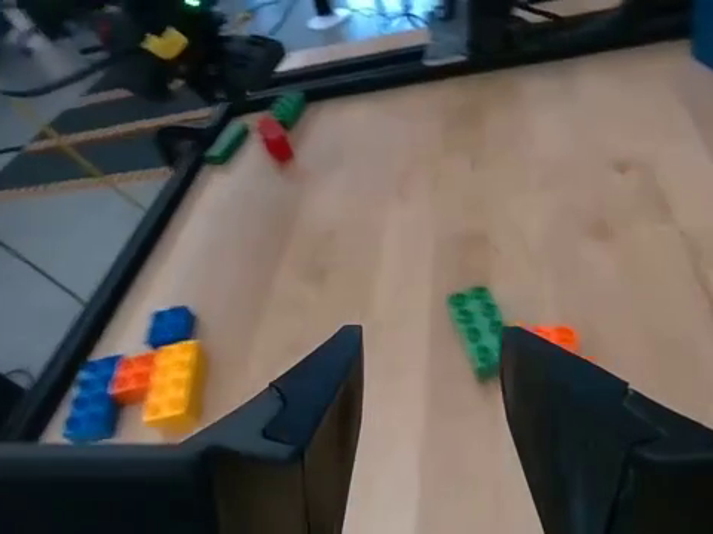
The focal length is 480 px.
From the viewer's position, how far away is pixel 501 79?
55.9 centimetres

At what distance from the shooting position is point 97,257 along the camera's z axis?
2095mm

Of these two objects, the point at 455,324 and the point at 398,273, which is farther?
the point at 398,273

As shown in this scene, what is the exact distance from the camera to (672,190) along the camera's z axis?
0.372 metres

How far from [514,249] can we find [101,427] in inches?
13.25

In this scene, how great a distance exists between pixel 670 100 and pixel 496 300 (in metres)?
0.294

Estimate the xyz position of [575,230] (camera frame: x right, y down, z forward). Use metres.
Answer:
(0.175, -0.029, 0.373)

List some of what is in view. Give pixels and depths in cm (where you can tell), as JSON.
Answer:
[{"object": "orange block", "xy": [560, 335]}, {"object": "green block", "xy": [474, 327], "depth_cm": 31.8}]

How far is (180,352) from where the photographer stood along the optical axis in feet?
1.233

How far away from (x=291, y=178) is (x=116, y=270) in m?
0.199

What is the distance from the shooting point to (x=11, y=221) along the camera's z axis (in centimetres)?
254.0

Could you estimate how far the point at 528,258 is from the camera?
1.207 feet

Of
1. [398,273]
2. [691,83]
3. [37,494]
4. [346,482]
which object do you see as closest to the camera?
[37,494]

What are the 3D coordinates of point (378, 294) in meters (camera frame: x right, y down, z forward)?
(0.018, 0.022, 0.387)

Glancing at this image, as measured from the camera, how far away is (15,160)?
3063 mm

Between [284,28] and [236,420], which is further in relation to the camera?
[284,28]

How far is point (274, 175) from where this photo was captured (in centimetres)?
55.2

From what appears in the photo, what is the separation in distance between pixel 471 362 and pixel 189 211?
0.371 metres
